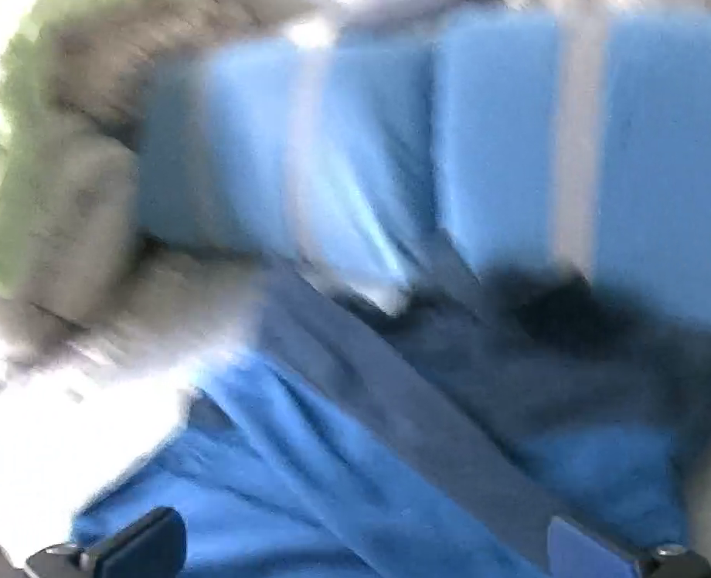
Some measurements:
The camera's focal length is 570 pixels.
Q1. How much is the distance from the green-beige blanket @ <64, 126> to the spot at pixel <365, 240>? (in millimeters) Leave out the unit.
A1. 611

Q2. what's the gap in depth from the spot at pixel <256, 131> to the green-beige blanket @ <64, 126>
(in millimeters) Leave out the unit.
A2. 123

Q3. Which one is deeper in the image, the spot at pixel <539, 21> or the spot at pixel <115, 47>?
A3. spot at pixel <115, 47>

